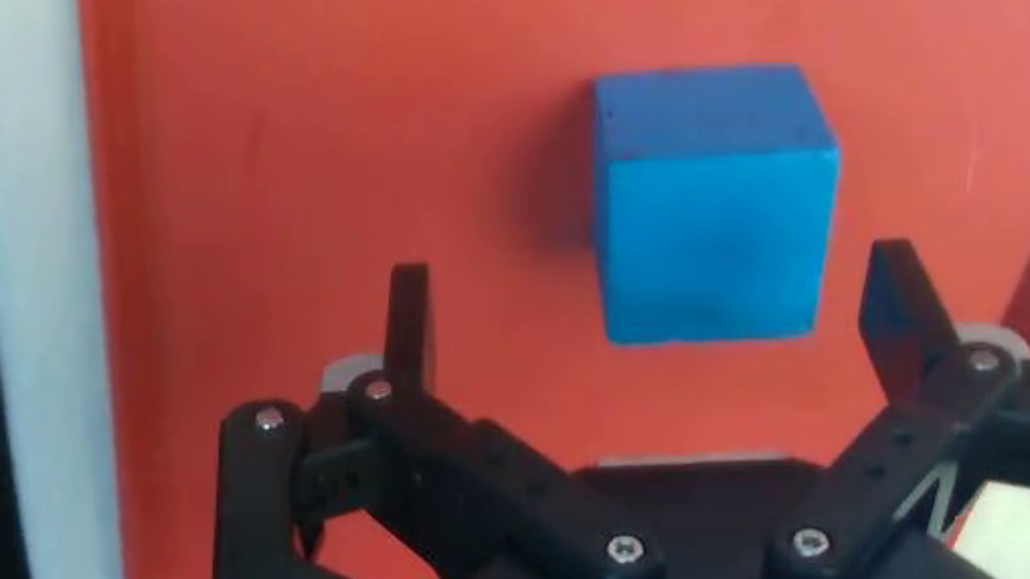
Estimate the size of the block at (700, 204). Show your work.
Real span ≈ 5.0 cm
Opposite edges: (598, 208), (835, 199)
Span in pixels = sqrt((835 - 598)^2 + (208 - 199)^2) = 237 px
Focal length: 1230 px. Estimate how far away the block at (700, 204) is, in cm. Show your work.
Distance = focal length * real span / span in pixels = 1230 * 5.0 / 237 = 25.9 cm
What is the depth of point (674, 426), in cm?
37.6
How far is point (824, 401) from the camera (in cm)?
37.0
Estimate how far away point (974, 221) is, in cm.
33.2
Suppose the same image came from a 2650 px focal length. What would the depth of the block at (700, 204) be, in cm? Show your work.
Distance = focal length * real span / span in pixels = 2650 * 5.0 / 237 = 55.9 cm
